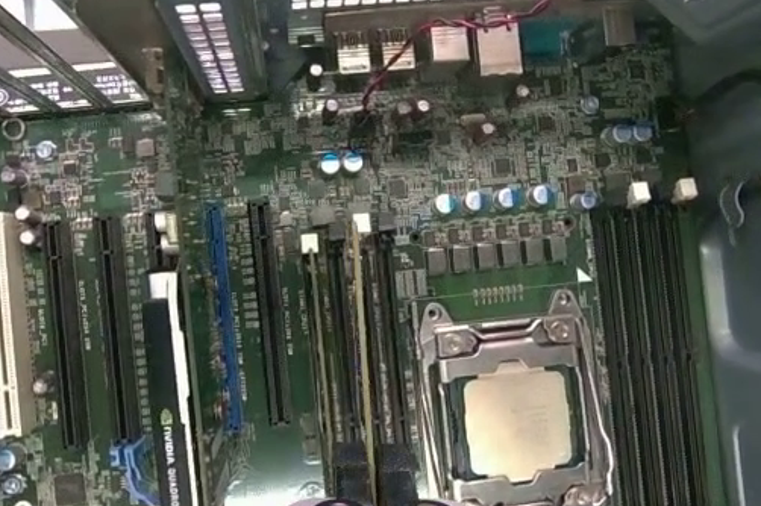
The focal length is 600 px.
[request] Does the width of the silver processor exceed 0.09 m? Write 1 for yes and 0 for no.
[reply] 0
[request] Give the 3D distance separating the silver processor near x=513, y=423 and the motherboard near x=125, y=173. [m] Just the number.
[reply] 0.188
